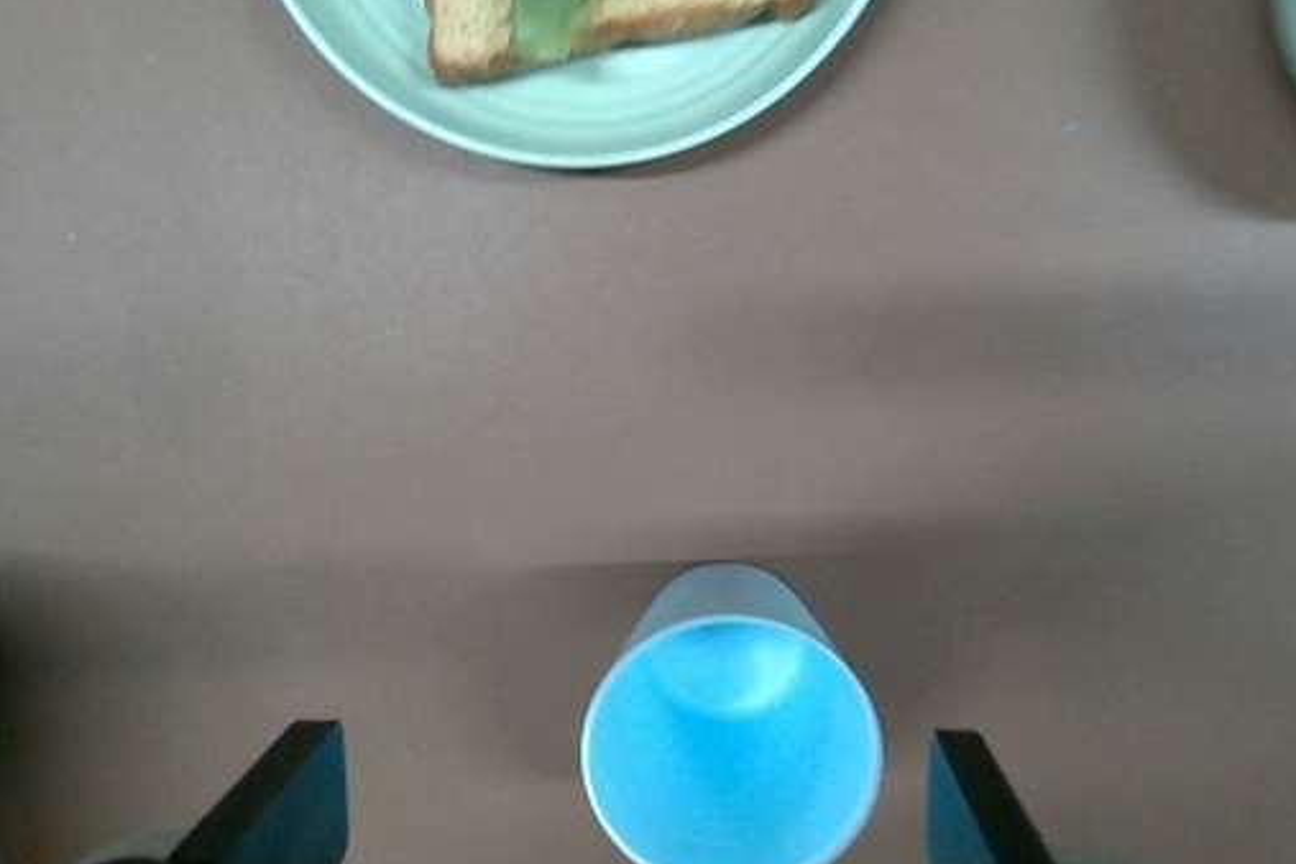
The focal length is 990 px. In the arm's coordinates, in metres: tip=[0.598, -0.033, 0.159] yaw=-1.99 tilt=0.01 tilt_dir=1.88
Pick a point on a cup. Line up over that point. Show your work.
Cup: pixel (729, 742)
Going straight down, the gripper lands at: (675, 544)
Error right in the picture ≈ 0.018 m
Error up in the picture ≈ -0.064 m
Picture right, in the arm's axes = (cos(yaw), sin(yaw)) = (cos(-1.99), sin(-1.99)) = (-0.407, -0.913)
Picture up, in the arm's axes = (-sin(yaw), cos(yaw)) = (0.913, -0.407)
Move = error right × picture right + error up × picture up = 0.018 × (-0.407, -0.913) + (-0.064) × (0.913, -0.407) = (-0.066, 0.010) m
Target = tip + move = (0.598, -0.033) + (-0.066, 0.010) = (0.532, -0.023) m
Length of the move = √((-0.066)² + 0.010²) = 0.067 m
Lined up to begin with (within 0.02 m)? 0.067 ≥ 0.02, so no
